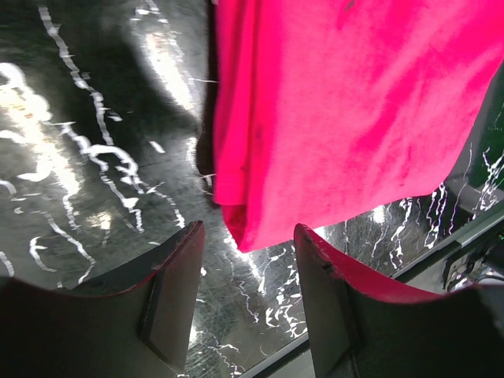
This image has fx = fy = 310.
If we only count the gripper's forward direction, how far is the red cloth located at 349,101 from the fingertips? 8.6 cm
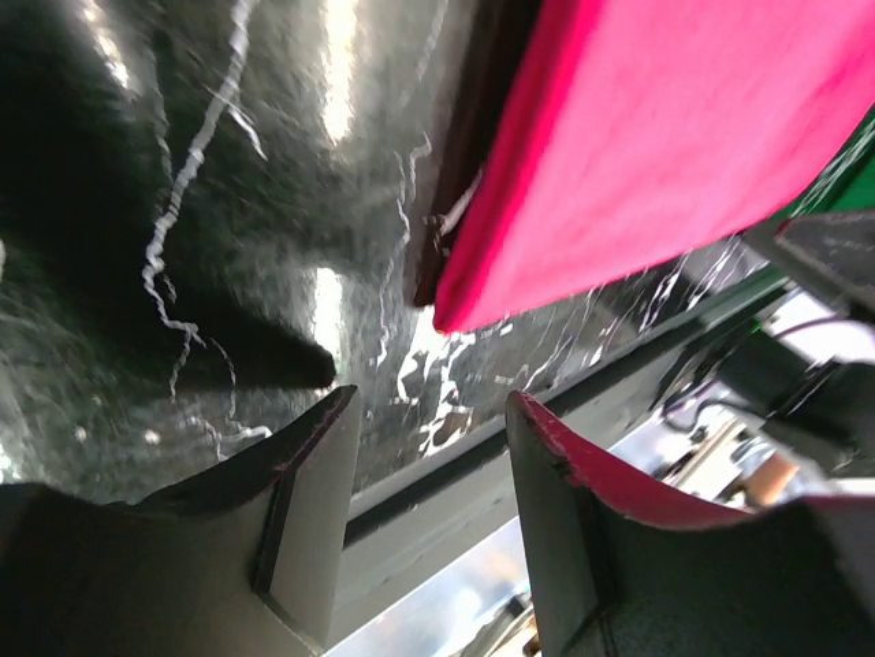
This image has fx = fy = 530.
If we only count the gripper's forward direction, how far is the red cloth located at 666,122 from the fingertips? 6.0 cm
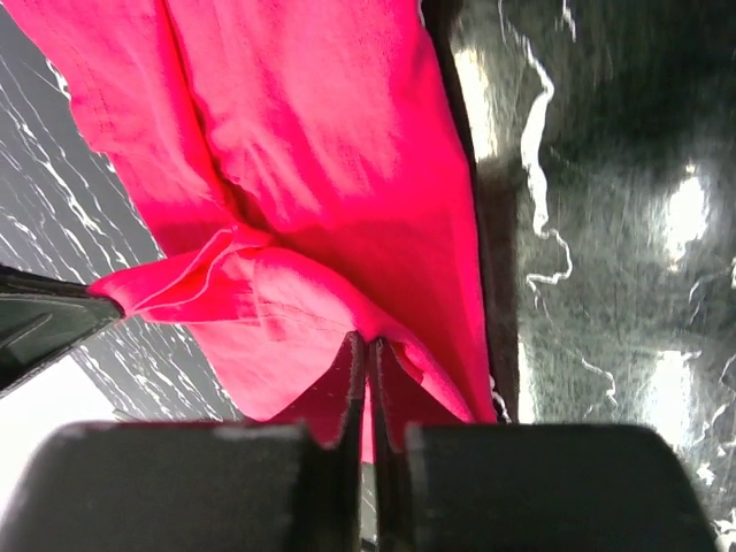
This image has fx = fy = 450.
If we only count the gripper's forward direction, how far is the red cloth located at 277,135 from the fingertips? 7.9 cm
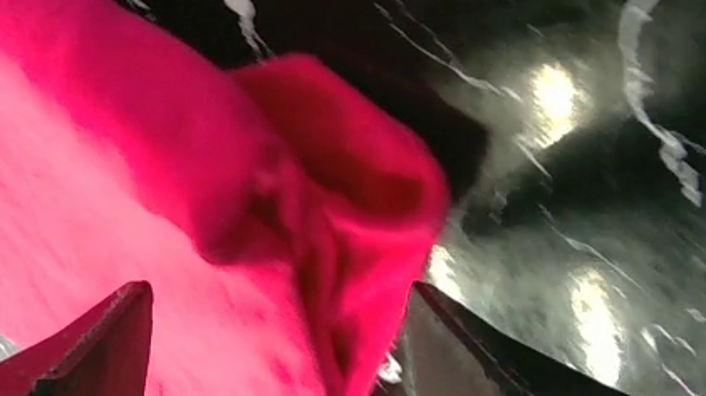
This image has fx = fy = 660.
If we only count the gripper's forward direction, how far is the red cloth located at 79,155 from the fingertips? 1.8 cm
